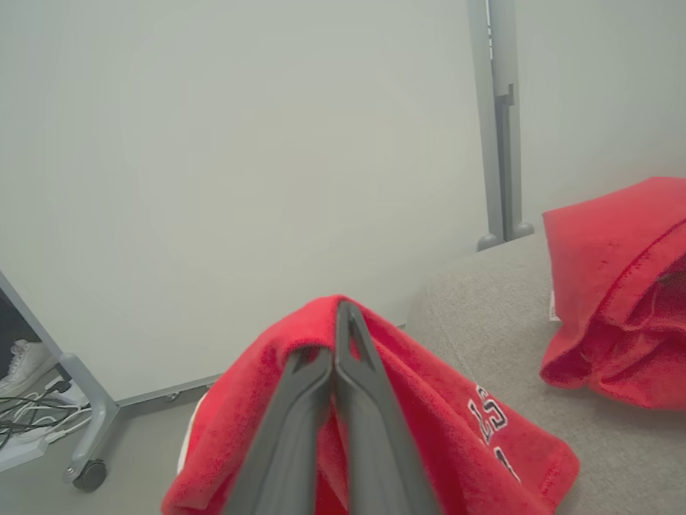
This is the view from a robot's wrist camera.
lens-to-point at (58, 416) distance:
38.4 inches
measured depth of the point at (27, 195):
25.4 inches
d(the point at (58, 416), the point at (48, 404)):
4.0 inches
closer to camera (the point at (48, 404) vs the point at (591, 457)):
The point at (591, 457)
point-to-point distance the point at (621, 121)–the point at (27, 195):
44.1 inches
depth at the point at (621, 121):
28.2 inches
